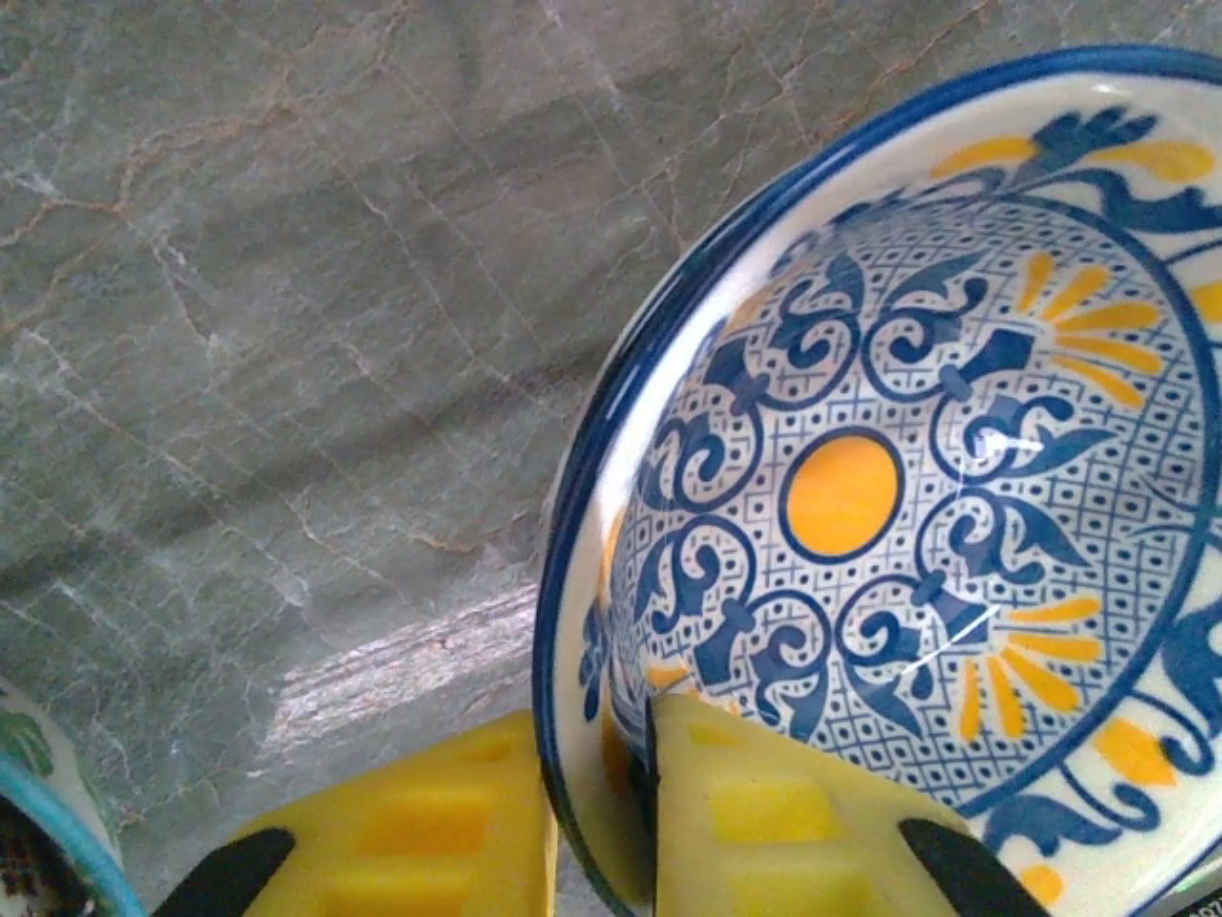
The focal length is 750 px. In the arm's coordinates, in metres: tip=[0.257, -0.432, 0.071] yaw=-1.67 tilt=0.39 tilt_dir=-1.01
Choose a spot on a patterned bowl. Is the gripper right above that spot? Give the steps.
Patterned bowl: at (884, 505)
Going straight down, the gripper lands at: (611, 738)
Error right in the image ≈ 0.056 m
Error up in the image ≈ 0.019 m
Image right, in the arm's axes = (cos(yaw), sin(yaw)) = (cos(-1.67), sin(-1.67)) = (-0.099, -0.995)
Image up, in the arm's axes = (-sin(yaw), cos(yaw)) = (0.995, -0.099)
Move = error right · image right + error up · image up = 0.056 · (-0.099, -0.995) + 0.019 · (0.995, -0.099) = (0.013, -0.058) m
Target = tip + move = (0.257, -0.432) + (0.013, -0.058) = (0.270, -0.490) m
Distance to move = √(0.013² + (-0.058)²) = 0.059 m
Lined up (within 0.02 m)? 0.059 ≥ 0.02, so no
